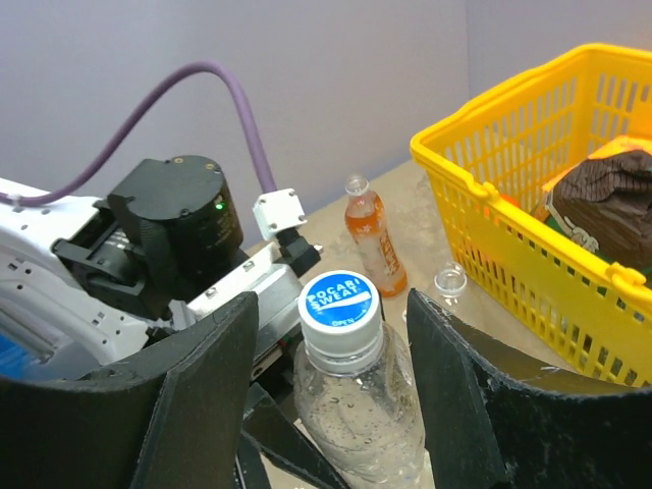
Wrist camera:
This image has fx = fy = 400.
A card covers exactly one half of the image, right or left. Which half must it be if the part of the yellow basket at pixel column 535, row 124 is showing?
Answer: left
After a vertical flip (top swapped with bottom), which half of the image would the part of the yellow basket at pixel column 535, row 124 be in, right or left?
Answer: right
